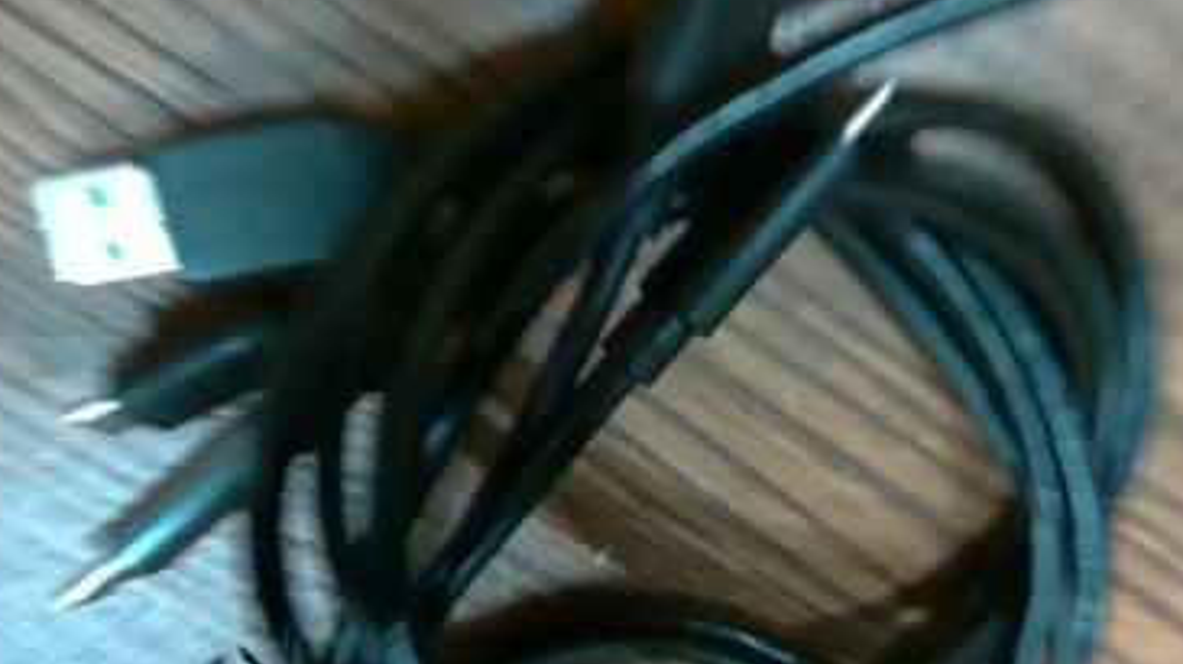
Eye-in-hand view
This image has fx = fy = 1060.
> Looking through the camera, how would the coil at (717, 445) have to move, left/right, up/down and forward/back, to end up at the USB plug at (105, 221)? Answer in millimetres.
Left by 73 millimeters, then up by 26 millimeters, then back by 18 millimeters.
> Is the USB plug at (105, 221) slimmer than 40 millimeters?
Yes.
